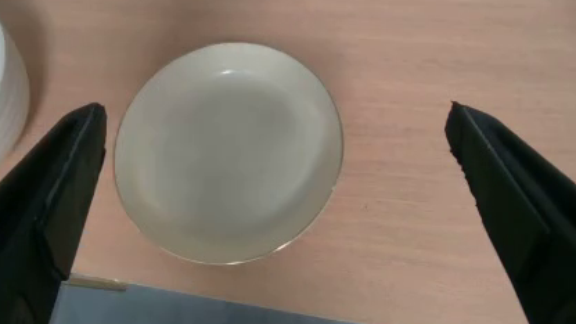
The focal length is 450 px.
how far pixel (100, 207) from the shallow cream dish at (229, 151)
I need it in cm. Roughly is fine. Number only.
10
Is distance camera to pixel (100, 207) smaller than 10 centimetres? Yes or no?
no
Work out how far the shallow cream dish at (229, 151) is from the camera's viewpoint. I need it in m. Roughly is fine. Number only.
0.32
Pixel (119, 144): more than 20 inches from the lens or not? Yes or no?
no
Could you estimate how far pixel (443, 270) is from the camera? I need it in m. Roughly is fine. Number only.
0.28
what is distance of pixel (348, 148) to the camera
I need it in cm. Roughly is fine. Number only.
31
